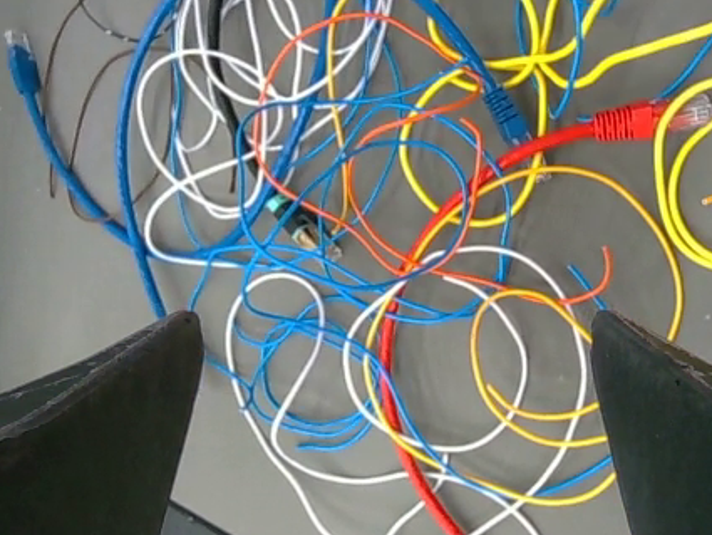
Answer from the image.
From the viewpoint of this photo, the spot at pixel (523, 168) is 28cm away.
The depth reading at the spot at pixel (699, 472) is 9cm.
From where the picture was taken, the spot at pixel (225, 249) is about 34cm away.
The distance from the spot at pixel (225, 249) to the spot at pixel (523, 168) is 15cm.
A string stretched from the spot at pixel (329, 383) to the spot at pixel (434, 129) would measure 14cm.
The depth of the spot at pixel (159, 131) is 38cm.
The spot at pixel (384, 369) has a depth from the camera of 30cm.
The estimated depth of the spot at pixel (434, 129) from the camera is 30cm.
